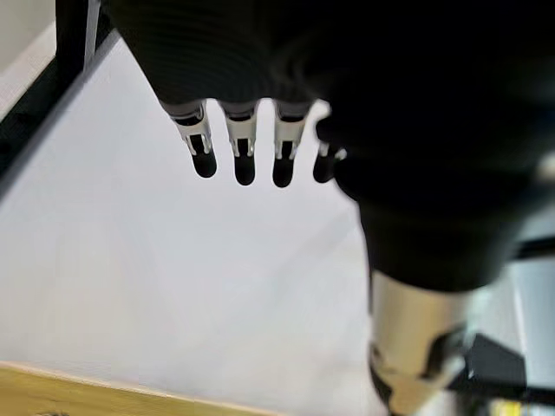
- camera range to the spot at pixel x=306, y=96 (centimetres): 6.4
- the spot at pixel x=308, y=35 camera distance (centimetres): 4.5
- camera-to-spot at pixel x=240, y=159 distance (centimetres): 16.9
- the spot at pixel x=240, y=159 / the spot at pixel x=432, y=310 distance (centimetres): 13.1
